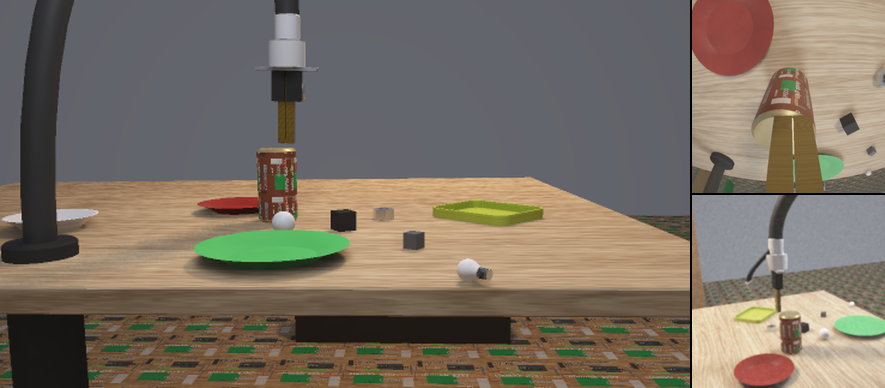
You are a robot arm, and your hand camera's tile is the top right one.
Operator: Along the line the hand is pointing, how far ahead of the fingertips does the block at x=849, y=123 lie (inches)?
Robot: The block at x=849, y=123 is 3.7 in ahead.
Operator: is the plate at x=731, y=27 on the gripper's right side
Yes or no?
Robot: No
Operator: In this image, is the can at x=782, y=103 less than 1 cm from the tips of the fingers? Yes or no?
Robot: No
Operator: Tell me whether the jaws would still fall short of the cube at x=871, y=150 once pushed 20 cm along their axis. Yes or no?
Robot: No
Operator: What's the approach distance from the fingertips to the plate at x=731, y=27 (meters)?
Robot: 0.132 m from the fingertips.
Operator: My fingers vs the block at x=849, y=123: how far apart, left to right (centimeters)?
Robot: Probably 11.1 cm to the right.
